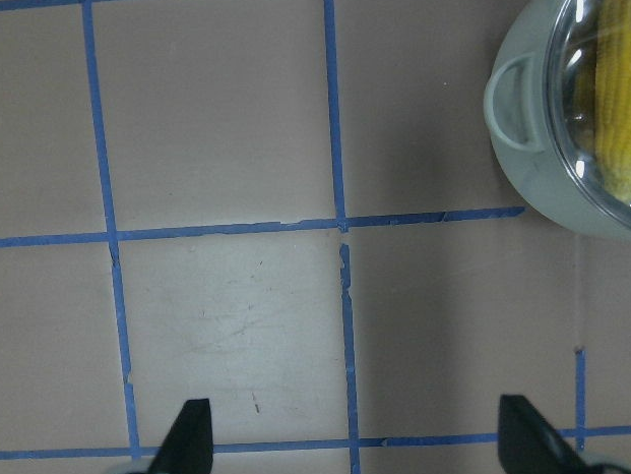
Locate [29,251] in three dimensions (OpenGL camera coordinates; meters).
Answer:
(-0.299, -0.015, -0.492)

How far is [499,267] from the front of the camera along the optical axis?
479 mm

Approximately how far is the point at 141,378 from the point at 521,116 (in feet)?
1.457

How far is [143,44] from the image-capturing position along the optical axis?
1.525 ft

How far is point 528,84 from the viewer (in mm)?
342

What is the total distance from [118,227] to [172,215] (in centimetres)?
5.8

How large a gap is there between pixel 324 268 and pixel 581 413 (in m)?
0.312

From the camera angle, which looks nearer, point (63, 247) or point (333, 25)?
point (333, 25)

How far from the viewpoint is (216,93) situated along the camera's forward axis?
46.8 centimetres

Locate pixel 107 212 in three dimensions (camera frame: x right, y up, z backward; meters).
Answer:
(-0.214, 0.026, -0.485)

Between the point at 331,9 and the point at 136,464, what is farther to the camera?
the point at 136,464

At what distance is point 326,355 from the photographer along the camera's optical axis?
0.494m

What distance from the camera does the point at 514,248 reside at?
0.477 m

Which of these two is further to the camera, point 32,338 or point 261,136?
point 32,338

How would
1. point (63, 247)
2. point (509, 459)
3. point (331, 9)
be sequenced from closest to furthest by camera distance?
point (509, 459), point (331, 9), point (63, 247)

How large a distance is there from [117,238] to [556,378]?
18.87 inches

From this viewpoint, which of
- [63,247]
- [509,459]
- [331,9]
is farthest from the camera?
[63,247]

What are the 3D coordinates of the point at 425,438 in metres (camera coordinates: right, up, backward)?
(0.117, -0.215, -0.502)

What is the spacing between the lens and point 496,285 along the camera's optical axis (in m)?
0.481

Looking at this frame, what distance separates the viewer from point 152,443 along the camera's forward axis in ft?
1.678

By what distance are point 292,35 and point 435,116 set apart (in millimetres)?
161

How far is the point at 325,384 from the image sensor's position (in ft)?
1.634

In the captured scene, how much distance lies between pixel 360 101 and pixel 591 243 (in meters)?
0.273
